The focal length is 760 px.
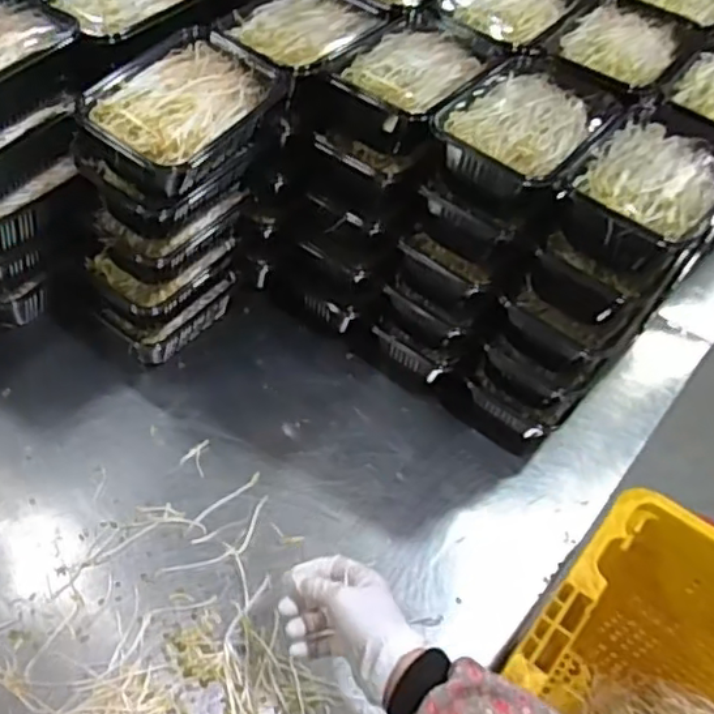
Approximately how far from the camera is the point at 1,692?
24.09 inches

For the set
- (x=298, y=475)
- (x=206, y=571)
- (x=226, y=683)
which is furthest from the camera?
(x=298, y=475)

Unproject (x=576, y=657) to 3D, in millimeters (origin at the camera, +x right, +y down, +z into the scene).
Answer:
(273, 388, 996)

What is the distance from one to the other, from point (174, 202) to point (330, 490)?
1.108 feet

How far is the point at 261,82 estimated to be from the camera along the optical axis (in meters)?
0.739

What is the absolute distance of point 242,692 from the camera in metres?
0.651

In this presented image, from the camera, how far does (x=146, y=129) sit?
0.671m

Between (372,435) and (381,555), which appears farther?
(372,435)

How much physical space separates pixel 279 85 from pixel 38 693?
0.596m

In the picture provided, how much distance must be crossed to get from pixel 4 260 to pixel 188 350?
0.241 metres

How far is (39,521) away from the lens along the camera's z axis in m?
0.723

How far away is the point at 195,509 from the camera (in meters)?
0.767

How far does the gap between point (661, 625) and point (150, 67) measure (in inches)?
31.21

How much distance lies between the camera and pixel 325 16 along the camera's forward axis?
847 mm

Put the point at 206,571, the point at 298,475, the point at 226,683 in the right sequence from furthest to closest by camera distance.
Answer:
the point at 298,475 > the point at 206,571 > the point at 226,683

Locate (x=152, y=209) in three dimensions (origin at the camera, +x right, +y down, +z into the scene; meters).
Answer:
(-0.197, -0.137, 0.716)

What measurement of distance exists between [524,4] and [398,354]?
1.327 ft

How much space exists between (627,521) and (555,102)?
407 millimetres

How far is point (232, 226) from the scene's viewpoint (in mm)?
867

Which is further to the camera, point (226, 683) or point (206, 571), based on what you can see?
point (206, 571)

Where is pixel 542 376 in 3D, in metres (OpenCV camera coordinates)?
(0.185, 0.024, 0.829)

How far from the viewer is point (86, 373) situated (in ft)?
2.842

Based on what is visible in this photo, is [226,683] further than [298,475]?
No
